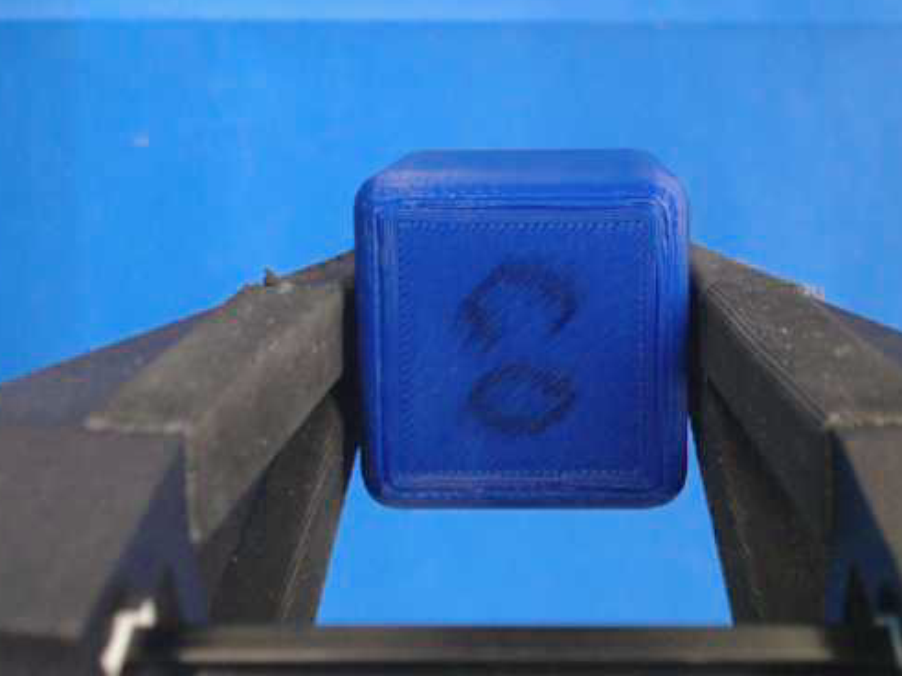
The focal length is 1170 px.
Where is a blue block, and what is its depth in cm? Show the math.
Location: (520, 272)
Edge pixels: (359, 328), (686, 328)
Apparent size = 686 - 359 = 327 px
Physical size ≈ 3.8 cm
Depth = focal length · physical size / apparent size = 1170 · 3.8 / 327 = 13.6 cm
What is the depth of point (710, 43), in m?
0.376
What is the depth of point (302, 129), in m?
0.376
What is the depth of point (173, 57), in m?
0.376
